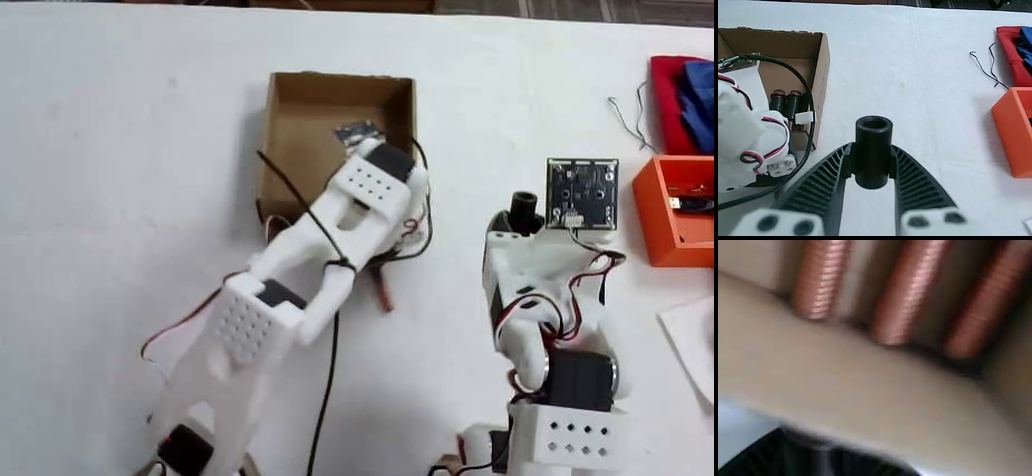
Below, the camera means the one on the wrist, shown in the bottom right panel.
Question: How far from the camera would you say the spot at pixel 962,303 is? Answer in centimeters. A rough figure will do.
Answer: Roughly 11 cm

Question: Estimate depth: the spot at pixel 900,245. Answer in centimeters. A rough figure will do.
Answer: Roughly 10 cm

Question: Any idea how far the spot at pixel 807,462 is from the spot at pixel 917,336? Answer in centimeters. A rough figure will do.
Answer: Roughly 5 cm

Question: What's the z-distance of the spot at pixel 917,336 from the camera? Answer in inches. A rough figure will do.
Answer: Roughly 4 in

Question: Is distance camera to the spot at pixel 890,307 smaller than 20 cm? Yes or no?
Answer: Yes

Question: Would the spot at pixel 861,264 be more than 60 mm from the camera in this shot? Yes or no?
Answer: Yes

